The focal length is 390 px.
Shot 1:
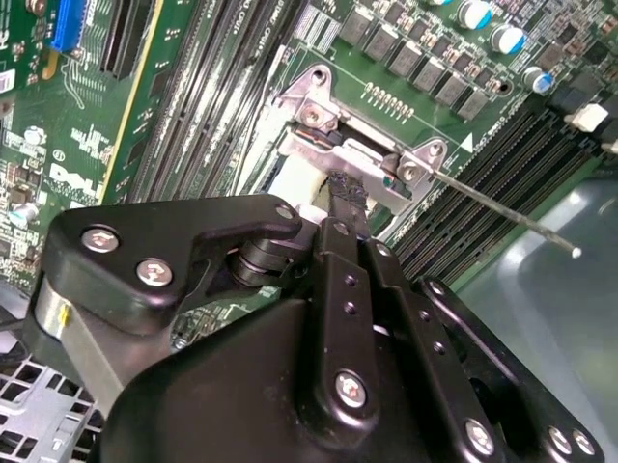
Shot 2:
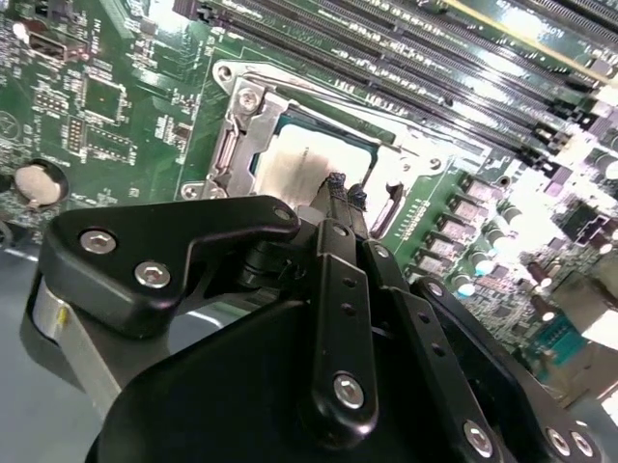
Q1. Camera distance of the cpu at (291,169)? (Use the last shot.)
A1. 0.160 metres

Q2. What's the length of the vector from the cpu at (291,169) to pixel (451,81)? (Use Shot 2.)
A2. 0.071 metres

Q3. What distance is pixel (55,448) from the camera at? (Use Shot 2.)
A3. 0.131 metres

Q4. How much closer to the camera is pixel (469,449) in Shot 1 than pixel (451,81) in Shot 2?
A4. 0.085 metres

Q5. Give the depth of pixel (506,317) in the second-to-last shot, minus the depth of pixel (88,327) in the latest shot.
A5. 0.102 metres

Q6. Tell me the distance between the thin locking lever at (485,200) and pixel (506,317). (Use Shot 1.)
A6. 0.073 metres

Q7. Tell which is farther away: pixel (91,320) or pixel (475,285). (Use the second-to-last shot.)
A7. Pixel (475,285)

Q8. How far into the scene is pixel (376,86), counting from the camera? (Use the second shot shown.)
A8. 0.148 metres

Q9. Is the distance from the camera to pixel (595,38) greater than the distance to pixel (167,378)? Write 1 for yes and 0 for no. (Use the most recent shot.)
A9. 1

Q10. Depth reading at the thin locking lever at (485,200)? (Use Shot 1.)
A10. 0.126 metres

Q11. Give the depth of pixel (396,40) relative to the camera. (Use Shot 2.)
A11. 0.139 metres

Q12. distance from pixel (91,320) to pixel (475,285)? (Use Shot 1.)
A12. 0.177 metres

